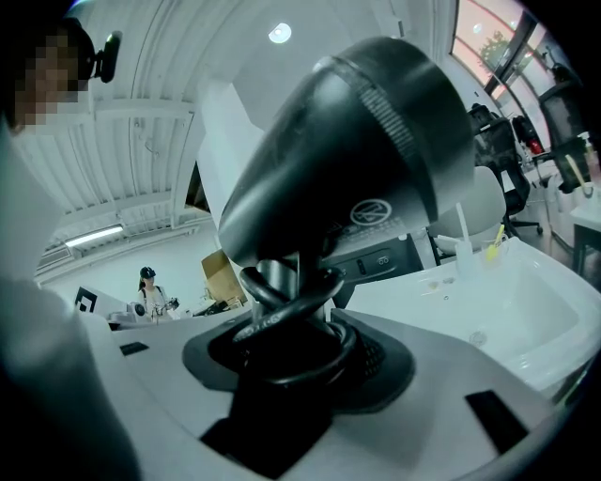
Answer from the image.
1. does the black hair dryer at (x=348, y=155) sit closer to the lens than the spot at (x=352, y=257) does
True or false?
true
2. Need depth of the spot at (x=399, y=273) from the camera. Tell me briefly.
Depth: 0.63 metres.
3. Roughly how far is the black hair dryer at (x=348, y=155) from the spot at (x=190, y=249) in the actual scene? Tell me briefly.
4.56 metres or so.
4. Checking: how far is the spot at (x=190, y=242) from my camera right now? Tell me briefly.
Looks like 3.43 metres.
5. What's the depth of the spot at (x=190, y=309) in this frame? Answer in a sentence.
I'd estimate 1.23 metres.
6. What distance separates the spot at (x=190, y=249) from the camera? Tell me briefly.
Close to 3.37 metres.
